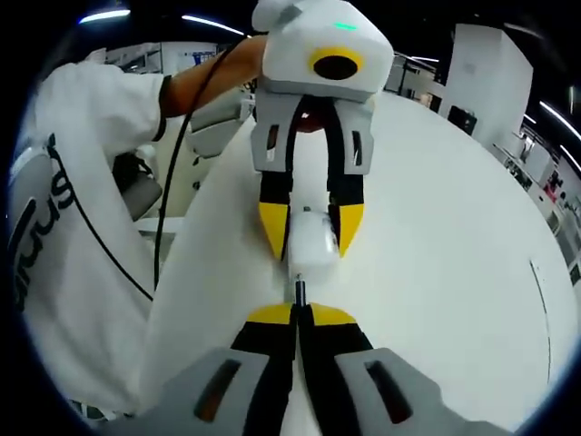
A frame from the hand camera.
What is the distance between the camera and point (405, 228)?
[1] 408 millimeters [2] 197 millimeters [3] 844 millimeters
[2]
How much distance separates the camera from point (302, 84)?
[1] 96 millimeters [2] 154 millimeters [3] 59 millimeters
[1]
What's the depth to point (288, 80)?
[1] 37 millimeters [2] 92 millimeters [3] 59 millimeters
[2]
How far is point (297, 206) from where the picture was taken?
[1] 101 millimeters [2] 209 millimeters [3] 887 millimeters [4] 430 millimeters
[2]
